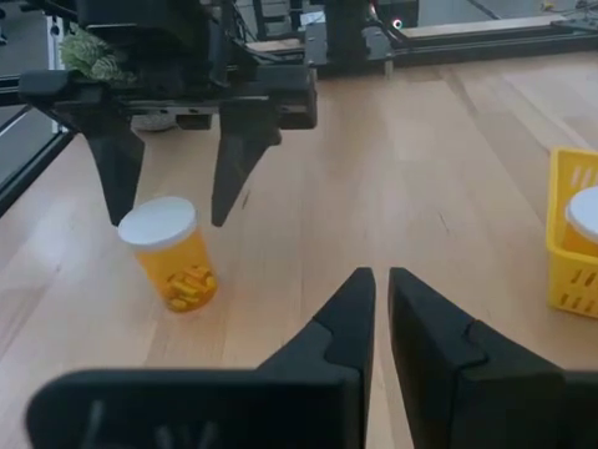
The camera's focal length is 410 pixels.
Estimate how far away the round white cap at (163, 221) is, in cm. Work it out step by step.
Real span ≈ 4.3 cm
Edge pixels: (120, 234), (194, 213)
Span in pixels = √((194 - 120)² + (234 - 213)²) = 77 px
Depth = focal length · real span / span in pixels = 410 · 4.3 / 77 = 22.9 cm
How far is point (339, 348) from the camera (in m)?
0.06
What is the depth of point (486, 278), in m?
0.27
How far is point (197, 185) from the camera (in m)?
0.38
